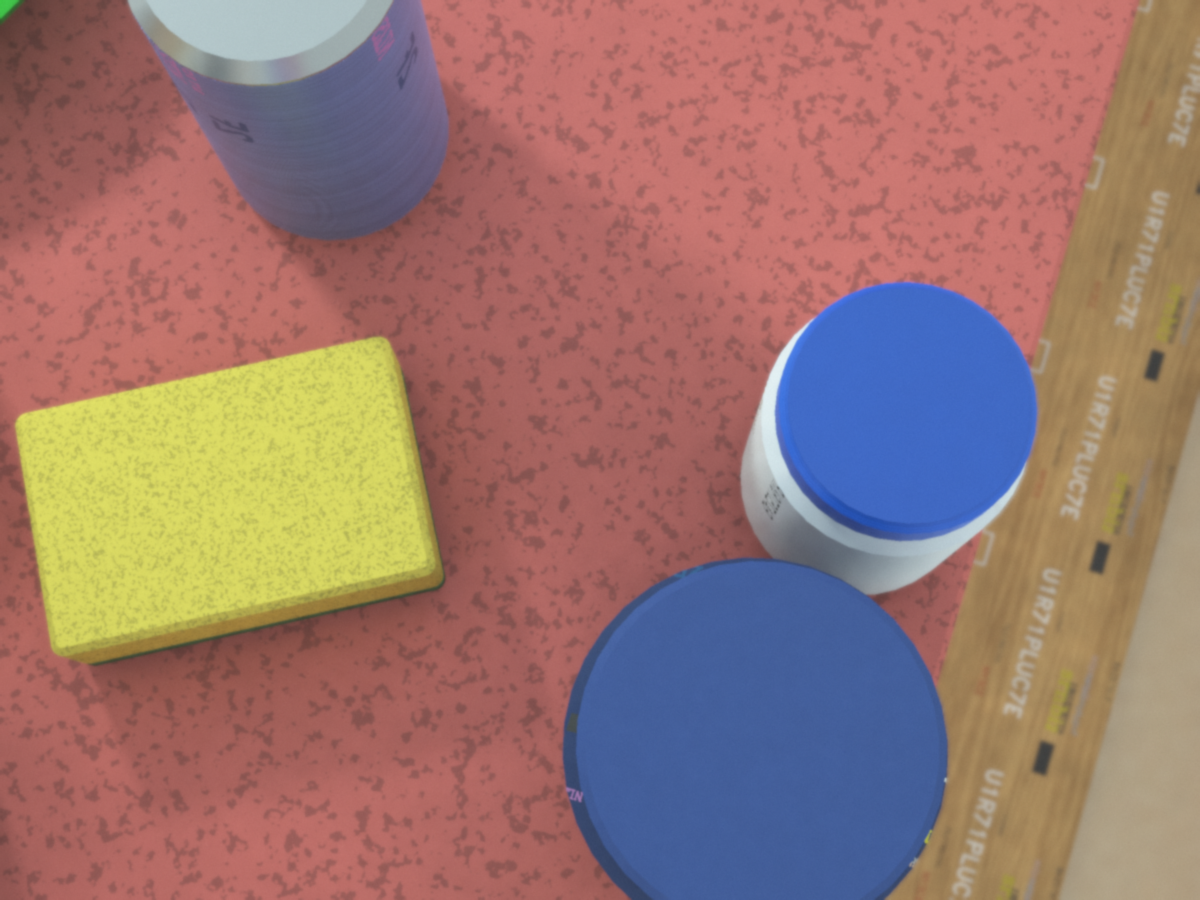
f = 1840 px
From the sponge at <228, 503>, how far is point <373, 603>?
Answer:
2.0 in
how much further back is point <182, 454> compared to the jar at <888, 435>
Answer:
2.7 in
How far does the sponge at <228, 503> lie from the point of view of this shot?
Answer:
19.1 in
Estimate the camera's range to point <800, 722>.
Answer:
15.3 in
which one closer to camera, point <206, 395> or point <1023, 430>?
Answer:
point <1023, 430>
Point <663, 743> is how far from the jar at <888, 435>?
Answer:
3.5 in
